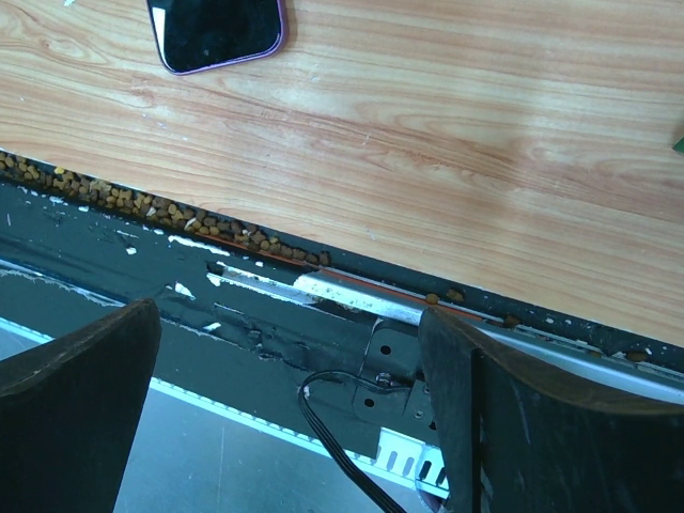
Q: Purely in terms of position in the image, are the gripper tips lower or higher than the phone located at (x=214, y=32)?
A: lower
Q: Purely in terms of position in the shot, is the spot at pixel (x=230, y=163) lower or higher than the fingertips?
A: higher
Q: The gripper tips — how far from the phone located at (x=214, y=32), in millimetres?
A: 154
